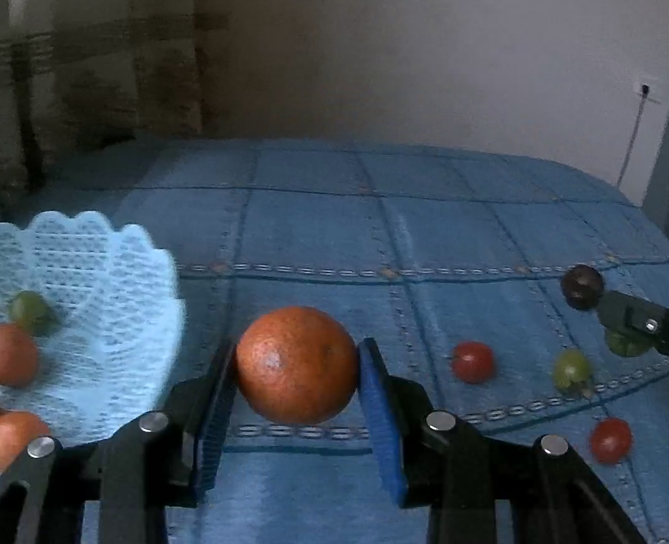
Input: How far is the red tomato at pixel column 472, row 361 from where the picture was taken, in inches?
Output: Approx. 8.4 inches
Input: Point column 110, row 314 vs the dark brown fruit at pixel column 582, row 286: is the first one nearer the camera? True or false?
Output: True
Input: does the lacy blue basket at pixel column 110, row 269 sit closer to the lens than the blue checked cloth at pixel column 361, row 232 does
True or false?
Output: True
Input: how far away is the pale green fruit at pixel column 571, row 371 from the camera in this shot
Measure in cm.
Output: Approx. 20.7 centimetres
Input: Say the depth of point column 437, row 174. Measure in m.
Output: Approx. 0.458 metres
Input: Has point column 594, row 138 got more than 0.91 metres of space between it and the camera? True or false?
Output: True
